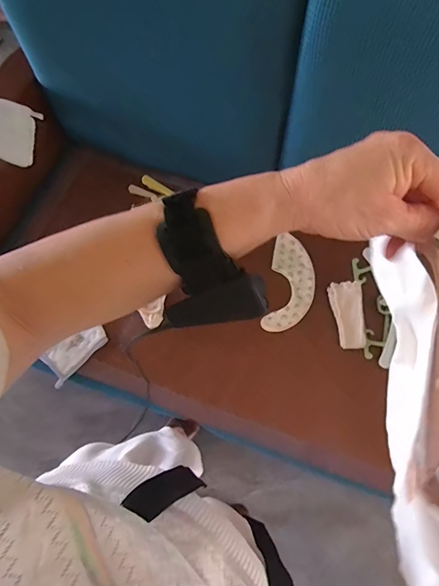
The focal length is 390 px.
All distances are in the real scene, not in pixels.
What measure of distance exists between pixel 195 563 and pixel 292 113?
657mm

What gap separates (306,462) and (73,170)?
0.75m

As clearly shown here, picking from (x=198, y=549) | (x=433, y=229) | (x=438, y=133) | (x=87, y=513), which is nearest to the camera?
(x=87, y=513)

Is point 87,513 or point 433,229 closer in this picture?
point 87,513

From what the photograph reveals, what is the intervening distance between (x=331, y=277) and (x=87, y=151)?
566mm

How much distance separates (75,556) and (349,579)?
1.03 m

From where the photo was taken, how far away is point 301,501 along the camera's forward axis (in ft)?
3.24

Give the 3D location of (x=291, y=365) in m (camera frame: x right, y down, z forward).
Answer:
(0.142, 0.142, 0.768)

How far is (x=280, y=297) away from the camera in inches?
30.59

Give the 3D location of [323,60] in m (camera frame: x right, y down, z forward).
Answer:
(0.165, -0.371, 0.624)

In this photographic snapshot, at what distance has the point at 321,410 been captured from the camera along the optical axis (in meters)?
0.76

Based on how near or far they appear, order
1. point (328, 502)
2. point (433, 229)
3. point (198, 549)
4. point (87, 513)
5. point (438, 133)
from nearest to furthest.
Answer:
point (87, 513) < point (433, 229) < point (198, 549) < point (438, 133) < point (328, 502)

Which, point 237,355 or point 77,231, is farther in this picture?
point 237,355

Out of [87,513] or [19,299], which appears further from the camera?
[19,299]

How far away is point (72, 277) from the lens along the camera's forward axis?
0.837 ft

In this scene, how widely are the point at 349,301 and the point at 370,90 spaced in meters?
0.38

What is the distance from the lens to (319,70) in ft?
2.08

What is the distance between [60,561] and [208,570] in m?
0.15

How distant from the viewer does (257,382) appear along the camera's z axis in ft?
2.52

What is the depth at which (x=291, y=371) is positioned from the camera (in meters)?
0.77

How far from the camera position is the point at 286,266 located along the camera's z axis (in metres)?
0.80

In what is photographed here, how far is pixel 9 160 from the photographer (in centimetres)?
72.0

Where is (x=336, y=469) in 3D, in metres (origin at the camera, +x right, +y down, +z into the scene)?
(0.218, 0.329, 0.731)
